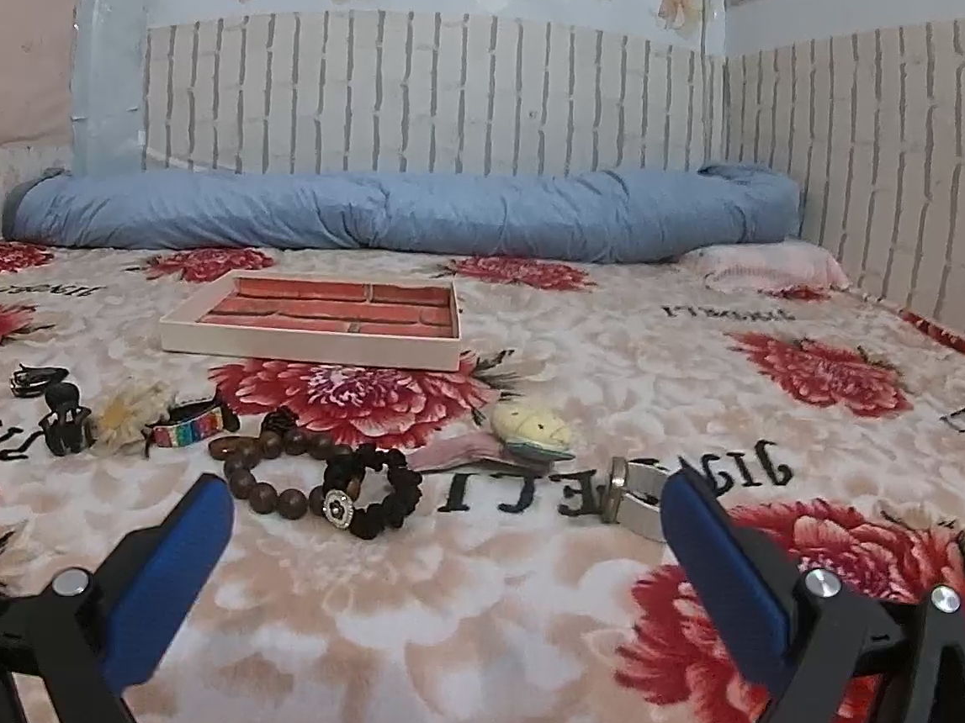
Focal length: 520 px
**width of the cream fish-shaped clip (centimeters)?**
6.0 cm

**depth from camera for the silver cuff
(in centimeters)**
30.8 cm

